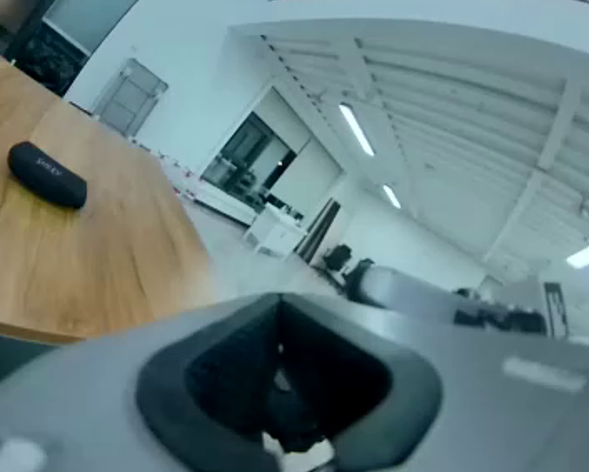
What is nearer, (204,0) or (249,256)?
(204,0)

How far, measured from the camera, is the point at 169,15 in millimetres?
2083

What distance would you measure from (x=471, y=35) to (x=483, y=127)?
1.130 metres

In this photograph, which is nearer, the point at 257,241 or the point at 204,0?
the point at 204,0

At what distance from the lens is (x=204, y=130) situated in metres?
3.284

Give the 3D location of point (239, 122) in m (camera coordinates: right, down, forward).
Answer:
(-0.844, -1.725, 3.513)

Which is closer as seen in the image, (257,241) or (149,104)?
(149,104)

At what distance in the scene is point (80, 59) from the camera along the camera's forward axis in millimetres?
1986

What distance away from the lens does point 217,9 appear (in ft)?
7.564

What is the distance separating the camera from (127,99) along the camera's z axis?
2.414m

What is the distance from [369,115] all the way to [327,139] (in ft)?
5.661

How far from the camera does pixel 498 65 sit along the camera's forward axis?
121.2 cm

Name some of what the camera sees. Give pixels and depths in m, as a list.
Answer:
- case (49,172): 0.311 m

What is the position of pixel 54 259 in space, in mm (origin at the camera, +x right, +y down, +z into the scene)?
(-330, 53, 273)

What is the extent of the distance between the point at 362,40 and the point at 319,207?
429.4 centimetres

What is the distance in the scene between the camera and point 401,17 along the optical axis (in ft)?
3.888

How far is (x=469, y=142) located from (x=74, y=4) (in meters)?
4.890

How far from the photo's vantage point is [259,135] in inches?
164.79
